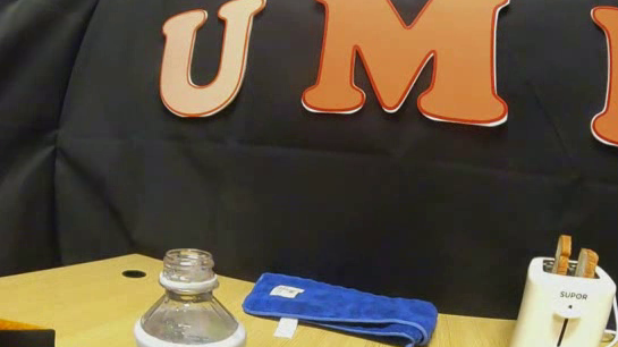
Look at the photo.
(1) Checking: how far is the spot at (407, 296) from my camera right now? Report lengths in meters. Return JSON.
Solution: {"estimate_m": 0.587}
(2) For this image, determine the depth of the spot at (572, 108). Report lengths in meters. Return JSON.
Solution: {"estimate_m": 0.454}
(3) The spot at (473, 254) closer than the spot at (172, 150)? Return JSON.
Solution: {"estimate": true}
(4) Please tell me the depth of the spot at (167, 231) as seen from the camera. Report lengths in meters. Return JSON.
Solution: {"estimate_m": 0.795}
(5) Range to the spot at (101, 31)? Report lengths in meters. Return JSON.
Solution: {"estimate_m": 0.890}
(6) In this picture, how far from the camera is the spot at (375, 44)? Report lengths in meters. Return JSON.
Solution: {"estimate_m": 0.584}
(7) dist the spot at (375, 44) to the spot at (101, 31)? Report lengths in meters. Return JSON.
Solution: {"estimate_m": 0.847}
